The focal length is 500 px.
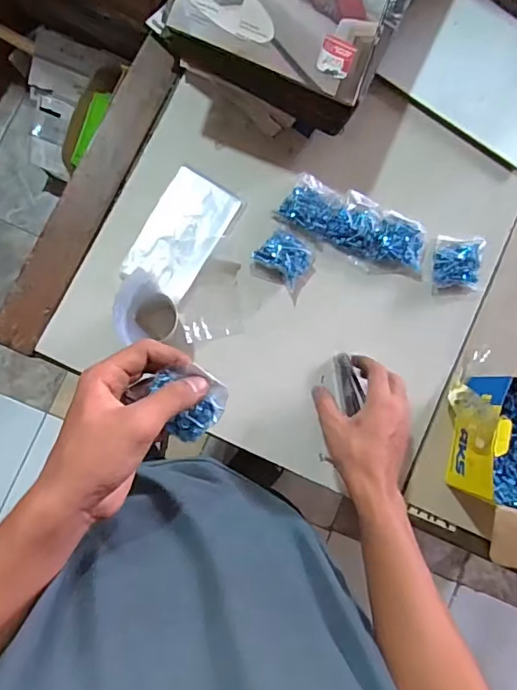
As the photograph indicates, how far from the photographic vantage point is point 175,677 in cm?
24.1

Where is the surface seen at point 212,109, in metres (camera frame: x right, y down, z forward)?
(-0.057, -0.293, 0.627)

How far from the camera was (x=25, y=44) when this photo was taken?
1219 millimetres

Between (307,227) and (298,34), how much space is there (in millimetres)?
206

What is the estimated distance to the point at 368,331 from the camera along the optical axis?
660 millimetres

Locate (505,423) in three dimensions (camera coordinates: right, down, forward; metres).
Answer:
(0.276, 0.087, 0.565)

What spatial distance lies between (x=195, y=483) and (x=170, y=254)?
0.272m

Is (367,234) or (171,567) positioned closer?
(171,567)

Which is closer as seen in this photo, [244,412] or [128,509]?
[128,509]

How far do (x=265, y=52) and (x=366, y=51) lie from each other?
0.372ft

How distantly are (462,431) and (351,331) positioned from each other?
0.602 ft

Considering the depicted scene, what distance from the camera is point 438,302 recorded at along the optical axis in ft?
2.169

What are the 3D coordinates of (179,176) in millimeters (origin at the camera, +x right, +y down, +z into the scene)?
(-96, -204, 612)

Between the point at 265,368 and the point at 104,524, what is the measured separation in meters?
0.284

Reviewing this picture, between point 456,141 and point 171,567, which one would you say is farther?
point 456,141

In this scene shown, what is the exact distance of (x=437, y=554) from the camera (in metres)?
1.429

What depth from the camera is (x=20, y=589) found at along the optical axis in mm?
310

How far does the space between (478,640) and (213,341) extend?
1.344 metres

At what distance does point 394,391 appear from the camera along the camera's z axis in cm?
54.2

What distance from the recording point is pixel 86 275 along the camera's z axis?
593mm

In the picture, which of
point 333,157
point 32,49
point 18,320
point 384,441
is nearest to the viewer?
point 384,441

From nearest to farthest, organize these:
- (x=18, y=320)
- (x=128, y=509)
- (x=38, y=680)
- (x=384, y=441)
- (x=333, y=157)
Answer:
(x=38, y=680)
(x=128, y=509)
(x=384, y=441)
(x=18, y=320)
(x=333, y=157)

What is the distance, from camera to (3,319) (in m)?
0.578
